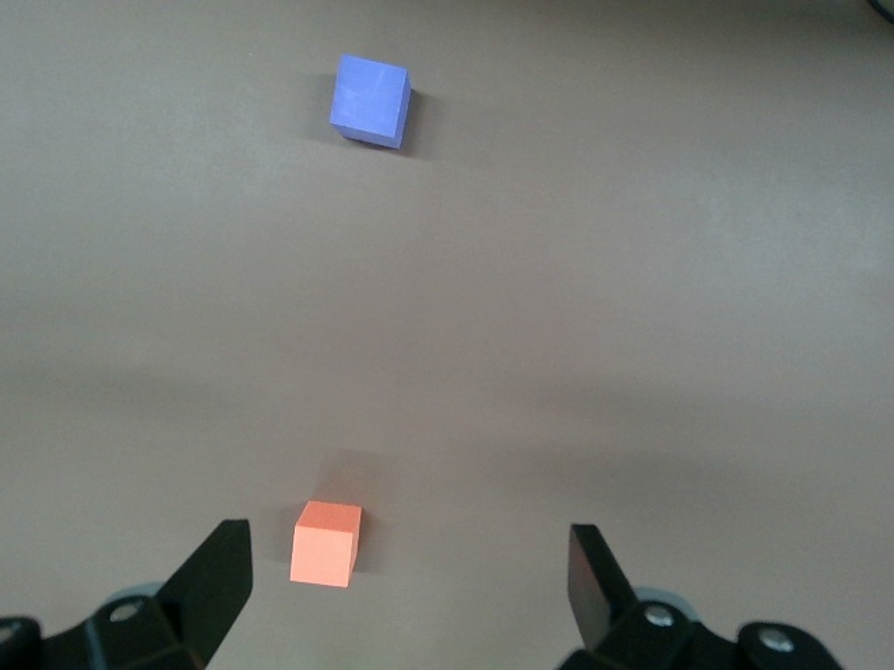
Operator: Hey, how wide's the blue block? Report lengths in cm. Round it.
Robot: 7 cm wide.
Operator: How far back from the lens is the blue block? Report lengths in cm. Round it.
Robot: That's 48 cm.
